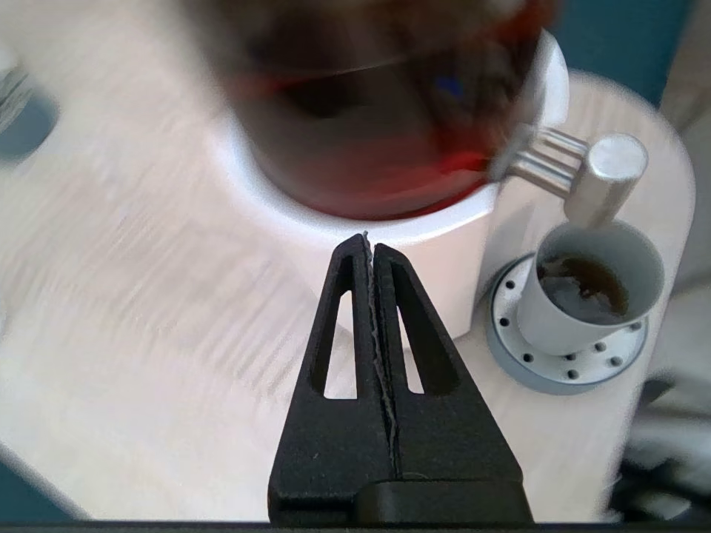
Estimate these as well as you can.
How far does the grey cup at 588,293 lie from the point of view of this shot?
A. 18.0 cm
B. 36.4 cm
B.

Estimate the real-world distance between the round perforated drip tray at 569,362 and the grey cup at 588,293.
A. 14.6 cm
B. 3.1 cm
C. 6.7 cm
C.

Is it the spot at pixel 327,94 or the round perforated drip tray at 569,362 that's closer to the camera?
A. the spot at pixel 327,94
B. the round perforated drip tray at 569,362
A.

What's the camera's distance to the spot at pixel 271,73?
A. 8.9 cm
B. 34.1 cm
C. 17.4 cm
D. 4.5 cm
C.

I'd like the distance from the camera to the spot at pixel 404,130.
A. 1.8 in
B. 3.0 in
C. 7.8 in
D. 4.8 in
C.

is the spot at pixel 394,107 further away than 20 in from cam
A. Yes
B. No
B.

